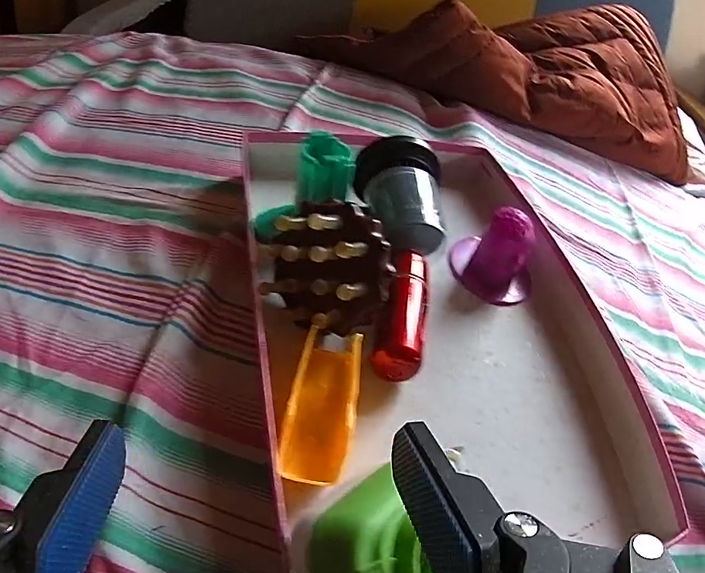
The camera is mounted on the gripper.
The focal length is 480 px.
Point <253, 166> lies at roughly 31.3 centimeters from the camera.
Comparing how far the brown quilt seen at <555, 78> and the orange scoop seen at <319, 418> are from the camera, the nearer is the orange scoop.
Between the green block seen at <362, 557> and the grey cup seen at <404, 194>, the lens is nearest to the green block.
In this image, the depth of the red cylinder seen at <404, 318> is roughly 22.4 centimeters.
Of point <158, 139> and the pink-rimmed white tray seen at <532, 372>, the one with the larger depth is point <158, 139>.
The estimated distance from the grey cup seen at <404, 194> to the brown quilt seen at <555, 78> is 36.4 centimeters.
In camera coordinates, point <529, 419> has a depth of 22.6 centimeters.
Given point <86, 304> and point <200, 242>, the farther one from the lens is point <200, 242>.
